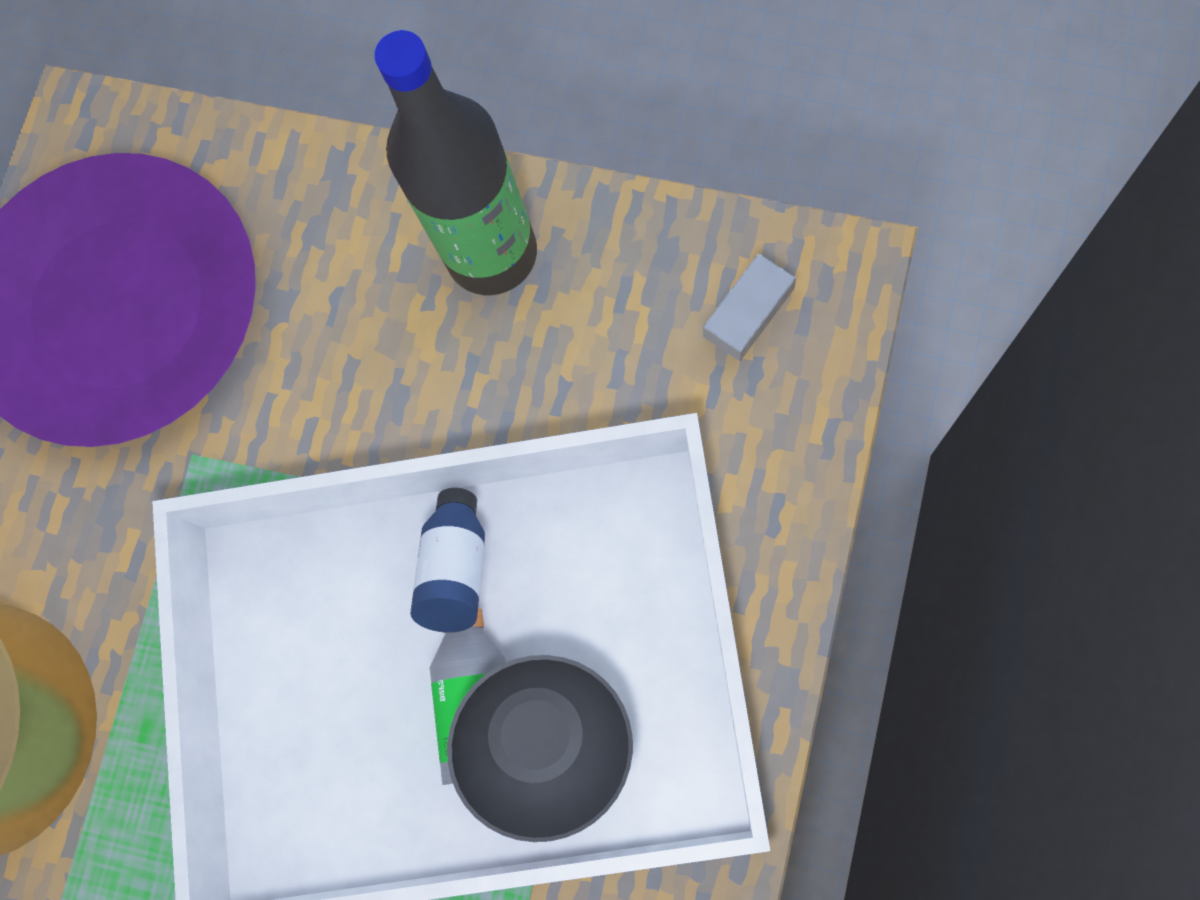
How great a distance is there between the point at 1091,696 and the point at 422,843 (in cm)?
48.3

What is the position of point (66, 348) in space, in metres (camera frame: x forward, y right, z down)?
(1.036, -0.437, -0.083)

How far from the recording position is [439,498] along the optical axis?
3.064ft

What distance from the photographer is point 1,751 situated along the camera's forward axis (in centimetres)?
96.4

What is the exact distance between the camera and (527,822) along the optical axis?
0.85 metres

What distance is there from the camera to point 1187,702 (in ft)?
1.77

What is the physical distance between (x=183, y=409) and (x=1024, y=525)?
0.66 metres

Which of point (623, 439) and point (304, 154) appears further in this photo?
point (304, 154)

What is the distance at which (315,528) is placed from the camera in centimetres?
98.0

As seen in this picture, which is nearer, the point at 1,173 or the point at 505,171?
the point at 505,171

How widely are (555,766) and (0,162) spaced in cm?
151.2

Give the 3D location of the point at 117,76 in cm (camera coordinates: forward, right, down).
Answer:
(193.7, -73.8, -57.2)

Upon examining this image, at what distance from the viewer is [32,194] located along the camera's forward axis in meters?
1.05

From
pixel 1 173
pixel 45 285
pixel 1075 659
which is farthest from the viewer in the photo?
pixel 1 173

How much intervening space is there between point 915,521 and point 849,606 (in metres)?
0.14

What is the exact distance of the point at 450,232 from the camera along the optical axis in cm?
89.4

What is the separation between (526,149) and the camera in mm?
1846
